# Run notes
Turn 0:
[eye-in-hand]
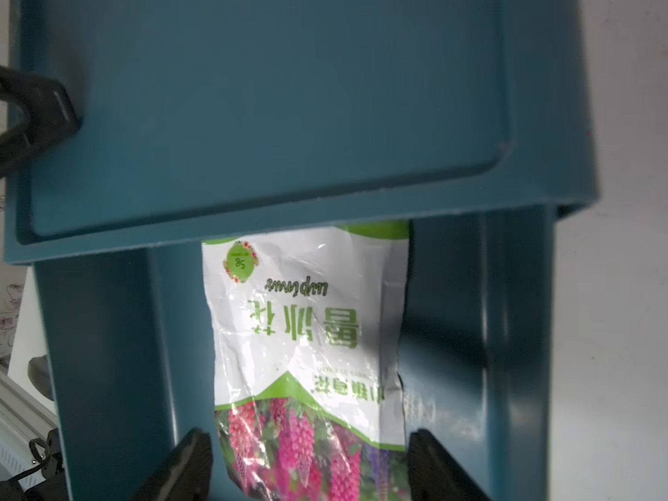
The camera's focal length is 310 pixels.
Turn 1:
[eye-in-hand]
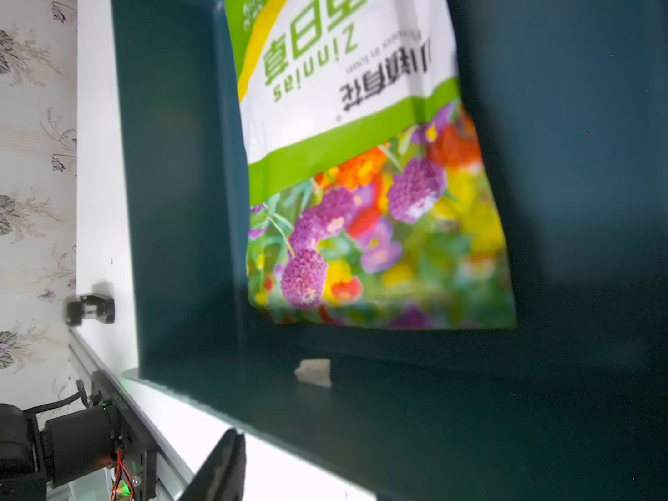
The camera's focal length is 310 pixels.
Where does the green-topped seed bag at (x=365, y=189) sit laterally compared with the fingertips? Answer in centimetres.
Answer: 2.2 cm right.
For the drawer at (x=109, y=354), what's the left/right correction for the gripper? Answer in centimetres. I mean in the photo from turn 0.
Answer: 10.2 cm left.
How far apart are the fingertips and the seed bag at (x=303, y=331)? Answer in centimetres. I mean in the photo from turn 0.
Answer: Around 5.3 cm.
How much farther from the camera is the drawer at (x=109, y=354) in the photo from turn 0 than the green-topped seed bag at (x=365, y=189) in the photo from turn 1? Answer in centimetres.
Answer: 4.8 cm.
